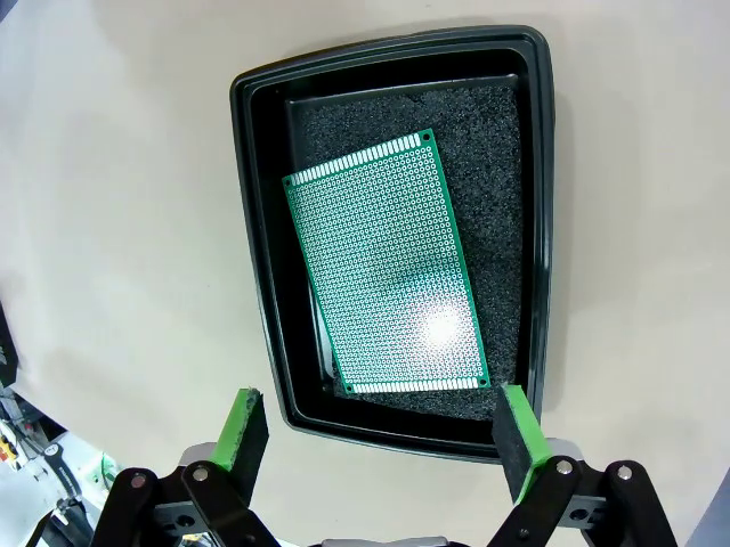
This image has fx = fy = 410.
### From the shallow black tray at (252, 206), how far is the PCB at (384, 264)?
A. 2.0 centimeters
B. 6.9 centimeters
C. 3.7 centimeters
B.

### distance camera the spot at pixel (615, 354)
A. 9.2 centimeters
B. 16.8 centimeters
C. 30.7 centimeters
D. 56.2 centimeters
B.

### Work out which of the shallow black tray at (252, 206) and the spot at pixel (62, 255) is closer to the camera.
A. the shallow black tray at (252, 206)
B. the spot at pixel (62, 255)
A.

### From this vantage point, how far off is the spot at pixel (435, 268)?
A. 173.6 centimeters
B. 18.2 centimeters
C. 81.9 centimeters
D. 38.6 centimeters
B.

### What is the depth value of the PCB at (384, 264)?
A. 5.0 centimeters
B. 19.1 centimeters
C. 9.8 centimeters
B.

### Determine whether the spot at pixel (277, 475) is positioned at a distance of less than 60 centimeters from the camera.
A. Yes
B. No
A.

